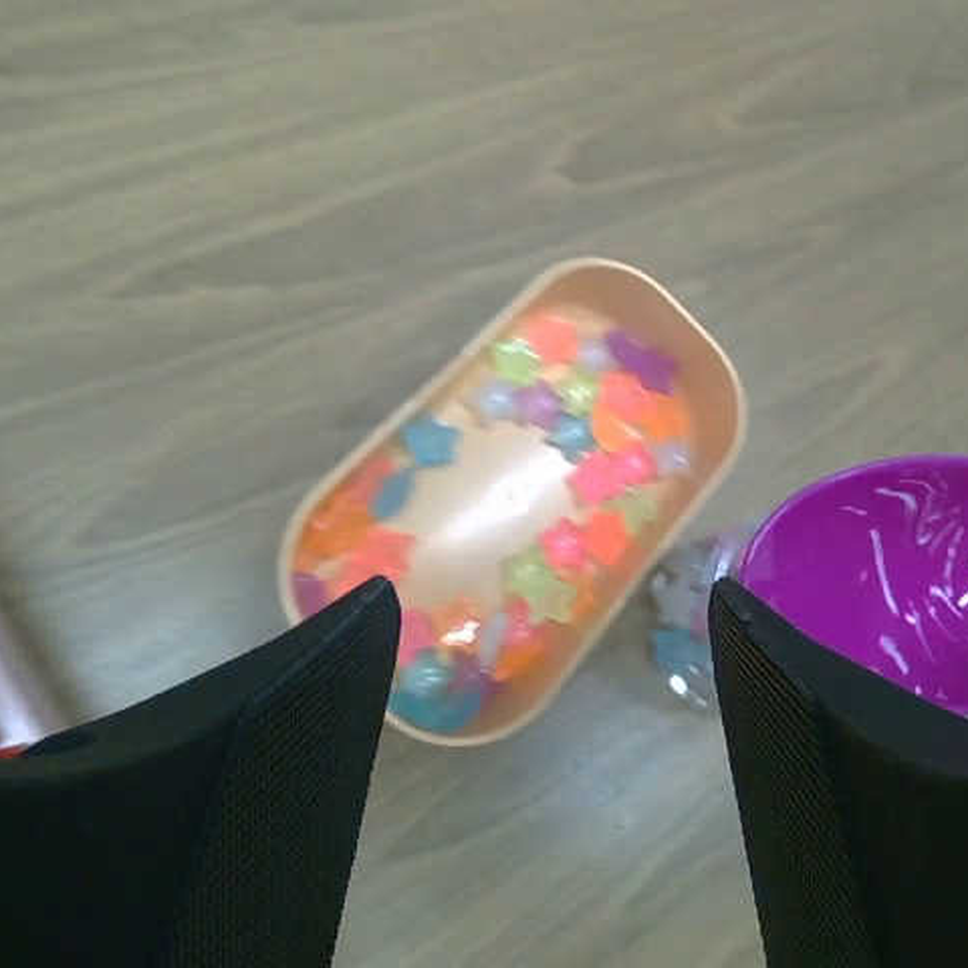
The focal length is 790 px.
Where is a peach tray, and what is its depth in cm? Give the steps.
Pixel: (493, 485)
Edges: (419, 394), (623, 603)
Size in pixels = sqrt((623 - 419)^2 + (603 - 394)^2) = 292 px
Real size: about 11.0 cm
Depth = focal length * real size / size in pixels = 790 * 11.0 / 292 = 29.8 cm
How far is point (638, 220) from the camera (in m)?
0.370
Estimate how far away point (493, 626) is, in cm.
29.8
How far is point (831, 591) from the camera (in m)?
0.200
